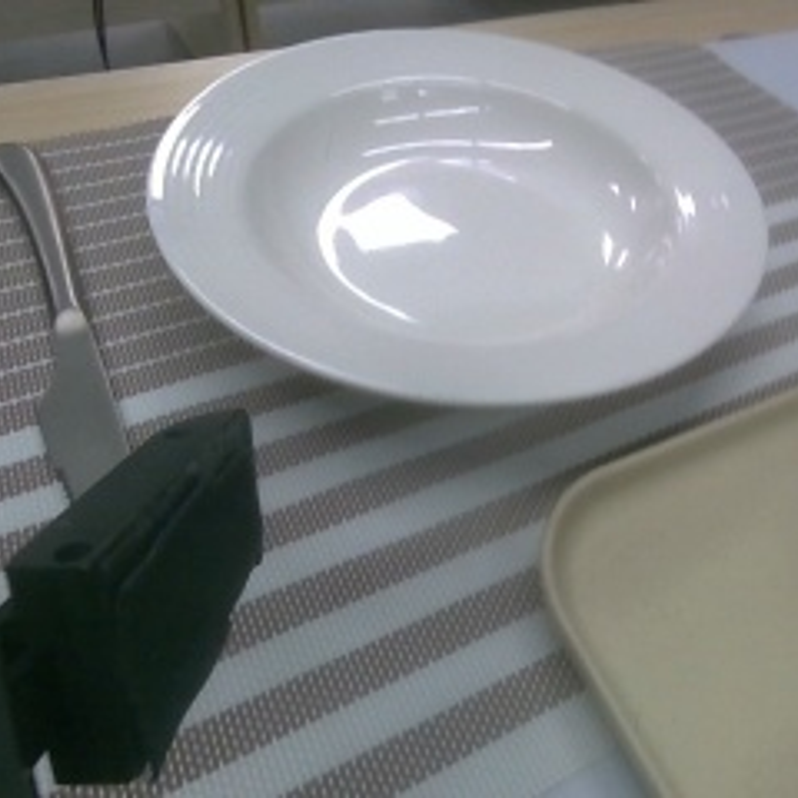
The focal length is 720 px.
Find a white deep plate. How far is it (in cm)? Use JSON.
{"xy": [450, 201], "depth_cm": 28.6}
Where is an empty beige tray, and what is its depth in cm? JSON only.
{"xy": [696, 550], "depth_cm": 20.3}
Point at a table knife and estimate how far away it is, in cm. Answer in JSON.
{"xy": [68, 350], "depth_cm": 22.4}
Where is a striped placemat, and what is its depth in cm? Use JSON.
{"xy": [400, 550], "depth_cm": 19.6}
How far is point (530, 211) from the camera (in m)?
0.286
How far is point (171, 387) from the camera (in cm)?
22.2
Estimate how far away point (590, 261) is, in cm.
26.9
